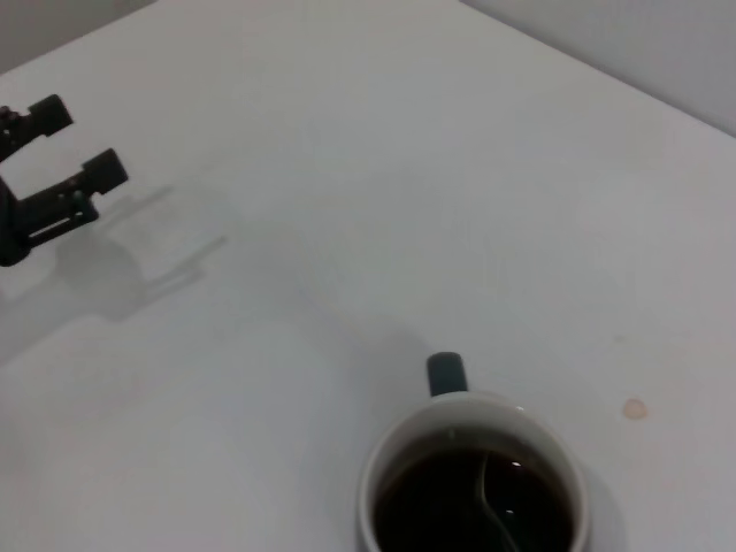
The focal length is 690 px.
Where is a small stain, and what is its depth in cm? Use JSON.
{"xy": [633, 407], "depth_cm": 34.6}
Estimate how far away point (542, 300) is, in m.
0.39
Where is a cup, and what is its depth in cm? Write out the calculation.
Location: (397, 484)
Opposite edges: (373, 451), (566, 451)
Apparent size = 566 - 373 = 193 px
Physical size ~ 8.0 cm
Distance = focal length * physical size / apparent size = 690 * 8.0 / 193 = 28.6 cm
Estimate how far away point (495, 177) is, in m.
0.45
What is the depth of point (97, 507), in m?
0.34
